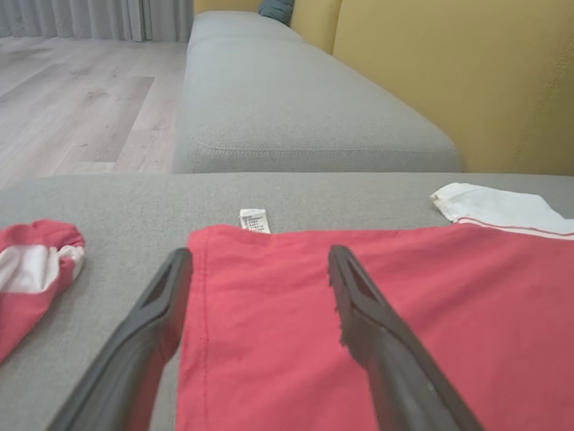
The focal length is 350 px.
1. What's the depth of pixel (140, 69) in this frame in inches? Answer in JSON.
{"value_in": 92.5}
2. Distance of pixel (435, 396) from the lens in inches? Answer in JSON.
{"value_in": 2.4}
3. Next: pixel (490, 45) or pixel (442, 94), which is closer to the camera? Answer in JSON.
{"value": "pixel (490, 45)"}
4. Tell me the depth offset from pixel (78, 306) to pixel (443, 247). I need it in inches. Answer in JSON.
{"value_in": 3.1}
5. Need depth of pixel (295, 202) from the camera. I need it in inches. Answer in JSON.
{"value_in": 15.3}
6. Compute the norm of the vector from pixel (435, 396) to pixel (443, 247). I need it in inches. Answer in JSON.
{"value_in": 11.0}
